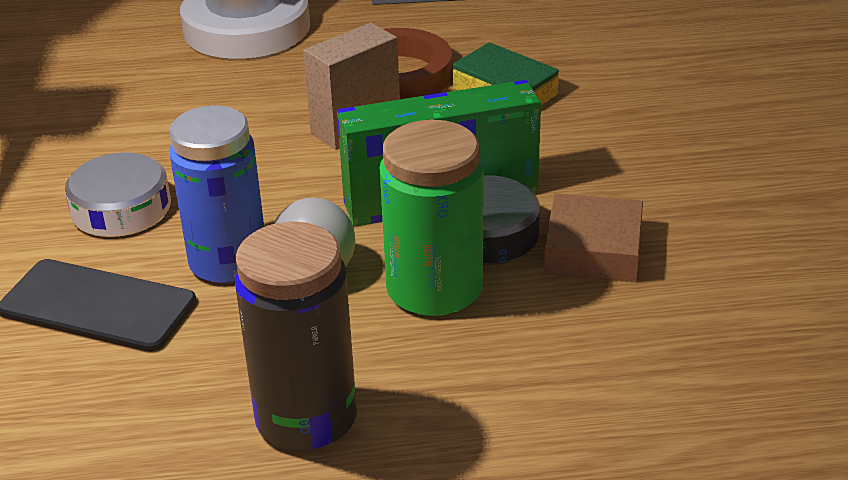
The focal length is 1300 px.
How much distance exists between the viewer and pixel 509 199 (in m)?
1.056

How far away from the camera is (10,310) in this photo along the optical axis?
1.000 metres

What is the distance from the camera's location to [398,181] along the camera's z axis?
930 mm

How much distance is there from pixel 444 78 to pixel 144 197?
337 millimetres

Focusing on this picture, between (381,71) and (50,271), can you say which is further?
(381,71)

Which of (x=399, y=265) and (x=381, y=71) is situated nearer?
(x=399, y=265)

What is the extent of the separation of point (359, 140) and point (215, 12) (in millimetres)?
366

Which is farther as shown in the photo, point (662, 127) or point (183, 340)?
point (662, 127)

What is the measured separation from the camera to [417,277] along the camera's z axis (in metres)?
0.968

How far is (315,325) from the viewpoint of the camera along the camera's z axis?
2.680 feet

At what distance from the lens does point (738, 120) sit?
3.969 feet

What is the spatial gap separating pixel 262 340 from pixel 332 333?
0.147ft

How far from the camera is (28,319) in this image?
0.995 meters

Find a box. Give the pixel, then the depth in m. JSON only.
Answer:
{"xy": [349, 76], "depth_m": 1.153}

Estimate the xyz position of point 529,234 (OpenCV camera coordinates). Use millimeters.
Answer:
(85, -4, 1040)

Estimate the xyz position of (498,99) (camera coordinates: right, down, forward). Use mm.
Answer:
(61, -116, 1068)

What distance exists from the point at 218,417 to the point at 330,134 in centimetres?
35.1

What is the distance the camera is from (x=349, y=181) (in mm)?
1064
